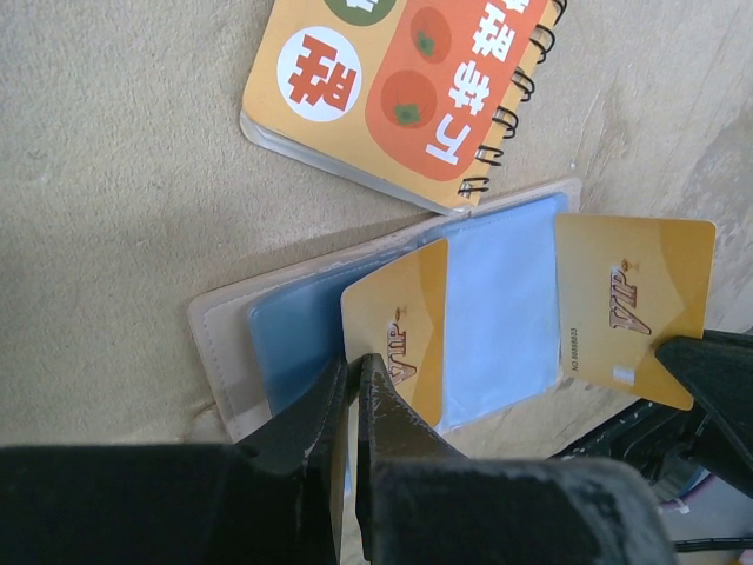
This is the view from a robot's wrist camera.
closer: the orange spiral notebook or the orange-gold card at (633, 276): the orange spiral notebook
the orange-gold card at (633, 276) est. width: 54 mm
